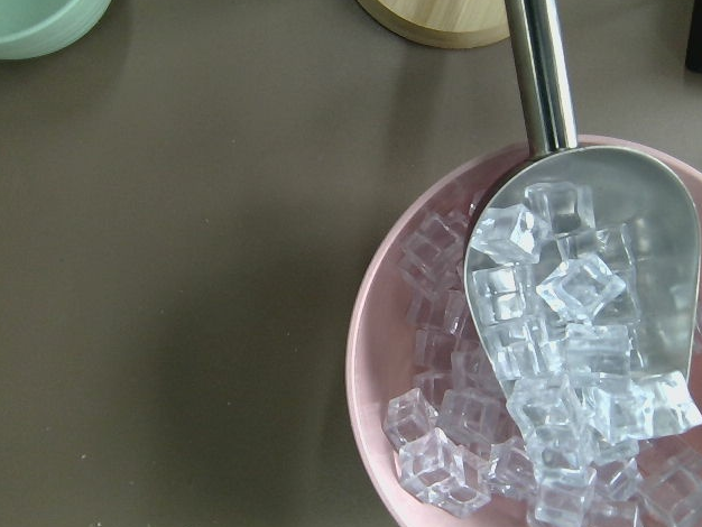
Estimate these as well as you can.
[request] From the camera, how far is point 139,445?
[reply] 30.4 centimeters.
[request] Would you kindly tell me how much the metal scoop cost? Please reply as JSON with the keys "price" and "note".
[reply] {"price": null, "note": "The price of the scoop can't be told from the photo."}
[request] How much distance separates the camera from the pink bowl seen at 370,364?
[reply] 25.7 centimeters.
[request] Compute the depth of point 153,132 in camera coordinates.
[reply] 31.6 centimeters.
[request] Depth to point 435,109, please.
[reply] 32.3 centimeters.
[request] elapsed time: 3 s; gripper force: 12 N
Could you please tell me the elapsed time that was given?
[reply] 3 s
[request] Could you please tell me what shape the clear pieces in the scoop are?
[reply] They are roughly cube-shaped.
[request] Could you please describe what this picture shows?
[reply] A metal scoop holding clear ice-like cubes rests over a pink bowl of more cubes on a brown surface, with parts of a light green object, a round wooden object and a dark object at the edges.
